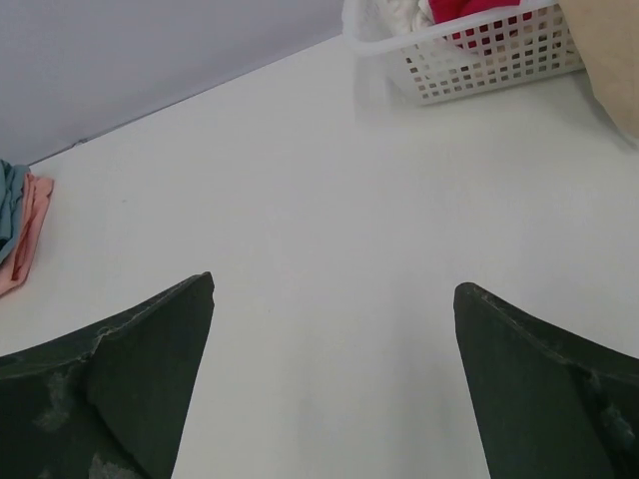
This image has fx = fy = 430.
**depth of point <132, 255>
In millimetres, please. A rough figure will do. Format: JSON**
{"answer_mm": 512}

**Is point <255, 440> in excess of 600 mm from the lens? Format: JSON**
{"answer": false}

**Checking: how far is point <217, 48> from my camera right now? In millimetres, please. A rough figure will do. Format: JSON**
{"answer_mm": 632}

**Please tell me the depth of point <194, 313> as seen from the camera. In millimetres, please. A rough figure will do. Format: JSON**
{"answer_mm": 133}

